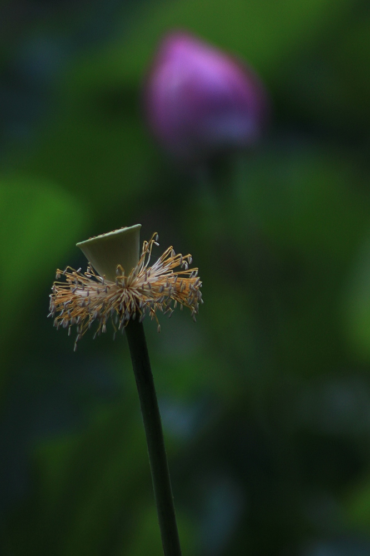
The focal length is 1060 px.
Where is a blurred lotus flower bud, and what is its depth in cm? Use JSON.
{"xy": [202, 100], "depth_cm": 86.0}
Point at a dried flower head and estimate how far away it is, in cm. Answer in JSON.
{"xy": [125, 291], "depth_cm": 48.7}
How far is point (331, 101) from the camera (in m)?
1.286
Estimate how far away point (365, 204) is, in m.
1.124
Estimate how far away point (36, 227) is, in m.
0.781
